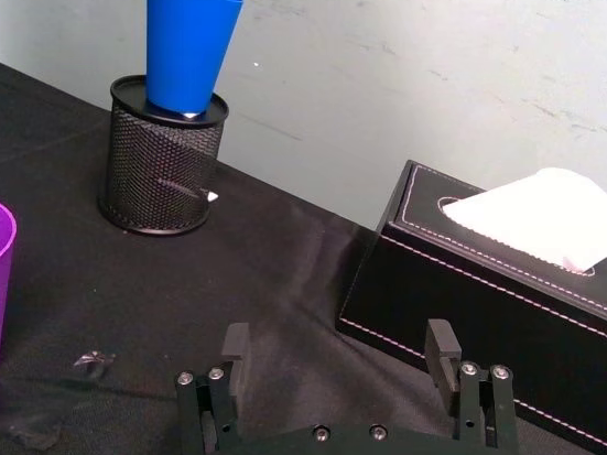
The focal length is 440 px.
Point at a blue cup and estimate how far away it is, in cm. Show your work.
Pixel: (193, 15)
Endpoints: (147, 34), (222, 58)
Apparent size = sqrt((222 - 147)^2 + (58 - 34)^2) = 79 px
Physical size ≈ 5.0 cm
Depth = focal length * physical size / apparent size = 440 * 5.0 / 79 = 27.8 cm
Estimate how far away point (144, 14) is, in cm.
73.0
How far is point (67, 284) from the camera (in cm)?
26.8
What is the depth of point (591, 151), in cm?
57.7
